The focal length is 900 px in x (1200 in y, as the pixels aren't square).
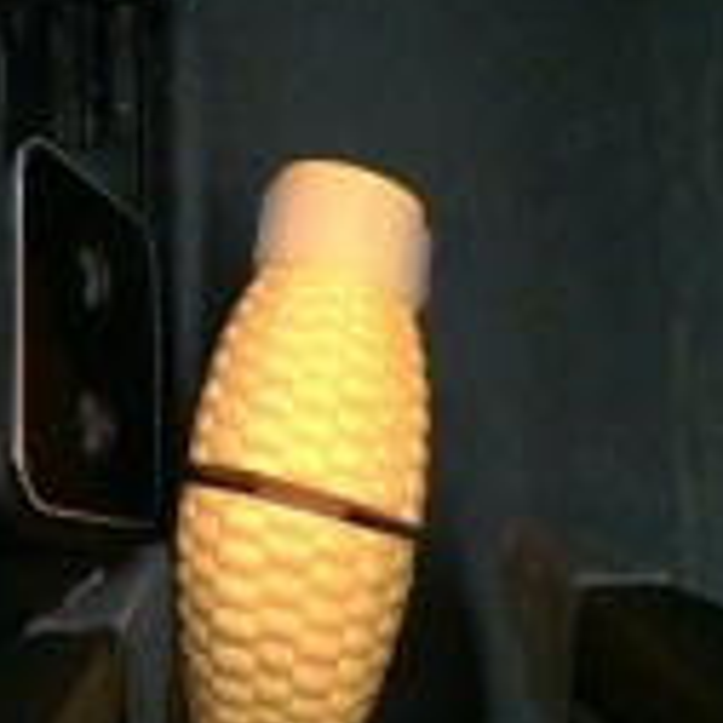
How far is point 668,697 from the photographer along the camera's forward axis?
0.10 m

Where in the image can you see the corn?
(306, 490)

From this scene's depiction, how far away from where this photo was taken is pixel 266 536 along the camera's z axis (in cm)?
12.9

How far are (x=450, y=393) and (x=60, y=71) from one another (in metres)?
0.09

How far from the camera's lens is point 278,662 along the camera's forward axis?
129mm

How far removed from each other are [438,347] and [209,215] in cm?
4.8

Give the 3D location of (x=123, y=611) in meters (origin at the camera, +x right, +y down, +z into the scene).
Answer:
(-0.032, 0.025, 0.116)

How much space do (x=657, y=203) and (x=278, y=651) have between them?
0.10m

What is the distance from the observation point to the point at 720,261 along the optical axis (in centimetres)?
17.7

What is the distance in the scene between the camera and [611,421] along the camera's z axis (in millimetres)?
170

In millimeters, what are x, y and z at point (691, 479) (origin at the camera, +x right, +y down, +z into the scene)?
(60, 16, 169)

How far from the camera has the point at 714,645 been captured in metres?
0.10

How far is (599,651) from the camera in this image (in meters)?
0.11

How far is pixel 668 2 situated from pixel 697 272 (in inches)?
1.65

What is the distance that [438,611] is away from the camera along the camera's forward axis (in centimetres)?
16.2
